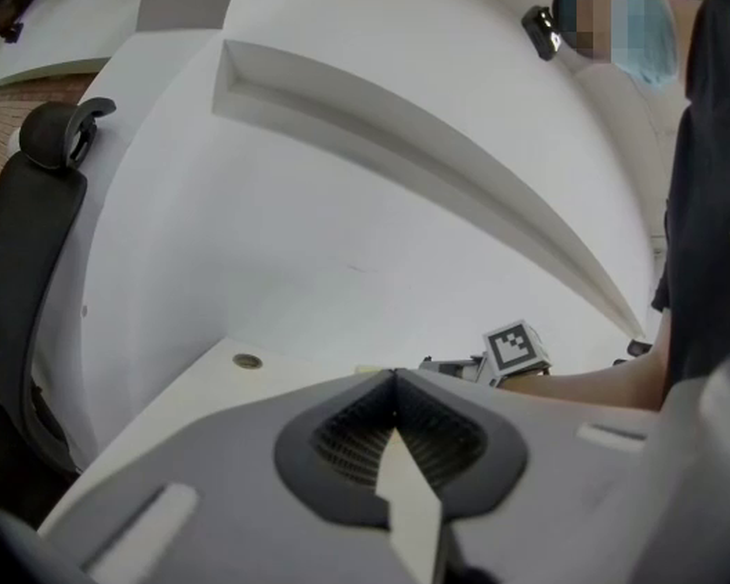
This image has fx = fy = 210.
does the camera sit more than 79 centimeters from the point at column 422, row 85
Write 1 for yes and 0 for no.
0
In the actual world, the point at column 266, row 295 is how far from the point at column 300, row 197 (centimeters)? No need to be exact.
~28 centimeters
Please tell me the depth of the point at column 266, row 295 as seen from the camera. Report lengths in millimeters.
~543 millimeters
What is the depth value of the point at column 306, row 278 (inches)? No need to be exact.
~22 inches
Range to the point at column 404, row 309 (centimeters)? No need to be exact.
~63 centimeters
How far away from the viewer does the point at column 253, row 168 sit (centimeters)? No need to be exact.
~50 centimeters
